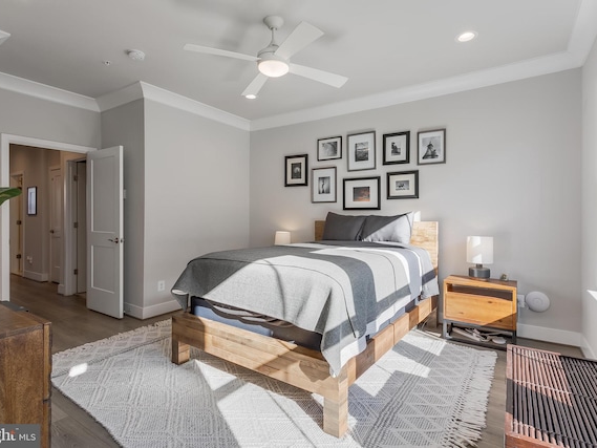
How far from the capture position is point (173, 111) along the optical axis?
13.6 feet

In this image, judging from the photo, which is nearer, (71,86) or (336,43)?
(336,43)

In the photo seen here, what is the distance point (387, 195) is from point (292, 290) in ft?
7.93

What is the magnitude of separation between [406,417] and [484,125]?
2.89 meters

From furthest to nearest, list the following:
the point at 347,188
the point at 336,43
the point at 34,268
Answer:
the point at 34,268 → the point at 347,188 → the point at 336,43

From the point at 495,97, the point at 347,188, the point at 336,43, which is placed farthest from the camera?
the point at 347,188

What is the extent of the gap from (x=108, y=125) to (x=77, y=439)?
3641 mm

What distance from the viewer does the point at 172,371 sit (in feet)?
8.22

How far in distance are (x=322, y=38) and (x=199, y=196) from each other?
101 inches

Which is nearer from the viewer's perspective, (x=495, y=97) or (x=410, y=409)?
(x=410, y=409)

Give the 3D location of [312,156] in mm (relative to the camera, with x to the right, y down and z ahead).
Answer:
(189, -924, 4630)

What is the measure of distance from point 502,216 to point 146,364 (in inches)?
137

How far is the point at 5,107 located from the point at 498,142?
16.7 feet

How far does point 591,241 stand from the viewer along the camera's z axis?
2.66 meters

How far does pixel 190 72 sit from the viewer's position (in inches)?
136

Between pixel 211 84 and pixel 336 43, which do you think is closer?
pixel 336 43

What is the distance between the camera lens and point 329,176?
4.46 m

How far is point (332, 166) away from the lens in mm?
4455

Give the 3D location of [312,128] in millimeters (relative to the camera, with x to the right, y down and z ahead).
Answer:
(188, -1311, 4623)

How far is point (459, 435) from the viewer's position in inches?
70.2

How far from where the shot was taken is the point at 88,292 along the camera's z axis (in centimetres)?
423

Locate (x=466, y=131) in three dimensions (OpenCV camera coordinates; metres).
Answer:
(1.77, -0.97, 3.53)

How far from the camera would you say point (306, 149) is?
4.68 m
